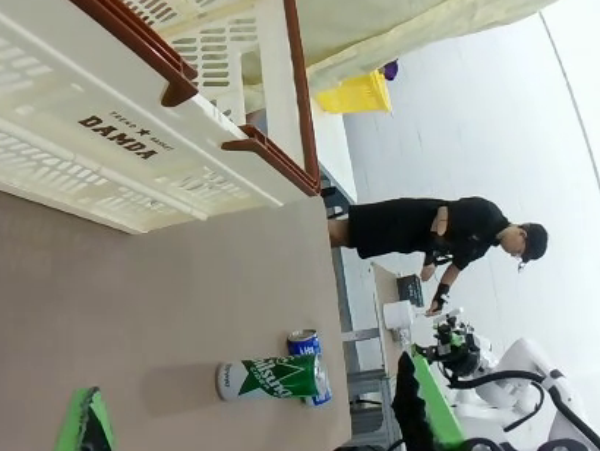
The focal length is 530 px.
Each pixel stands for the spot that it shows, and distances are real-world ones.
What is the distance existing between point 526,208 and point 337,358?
146.04 inches

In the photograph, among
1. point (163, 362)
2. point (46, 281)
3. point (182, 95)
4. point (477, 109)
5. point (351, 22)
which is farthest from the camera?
point (477, 109)

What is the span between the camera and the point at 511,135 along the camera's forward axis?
175.81 inches

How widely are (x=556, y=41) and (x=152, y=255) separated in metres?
4.93

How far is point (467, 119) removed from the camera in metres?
4.63

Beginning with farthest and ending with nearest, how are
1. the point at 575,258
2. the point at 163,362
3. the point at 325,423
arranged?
the point at 575,258 > the point at 325,423 > the point at 163,362

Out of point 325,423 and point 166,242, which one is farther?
point 325,423

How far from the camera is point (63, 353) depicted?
1.339 ft

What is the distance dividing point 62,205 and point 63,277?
63 mm

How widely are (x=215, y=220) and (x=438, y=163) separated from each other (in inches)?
165.86

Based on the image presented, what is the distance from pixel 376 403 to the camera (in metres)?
2.92

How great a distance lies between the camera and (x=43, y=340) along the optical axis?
0.39 m

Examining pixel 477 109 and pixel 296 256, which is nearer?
pixel 296 256

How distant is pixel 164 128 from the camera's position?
317 millimetres

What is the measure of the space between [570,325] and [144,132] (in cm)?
451.4

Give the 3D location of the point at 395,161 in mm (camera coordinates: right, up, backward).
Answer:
(886, 587, -4816)

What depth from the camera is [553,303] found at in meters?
4.13

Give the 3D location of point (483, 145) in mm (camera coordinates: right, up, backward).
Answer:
(1654, 720, -4546)

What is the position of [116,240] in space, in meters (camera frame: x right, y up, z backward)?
(-0.184, -0.015, -0.510)

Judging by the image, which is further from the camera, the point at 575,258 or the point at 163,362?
the point at 575,258

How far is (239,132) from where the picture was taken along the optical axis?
0.35 m

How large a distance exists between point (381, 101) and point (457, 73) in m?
3.18

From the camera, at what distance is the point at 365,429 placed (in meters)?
2.85
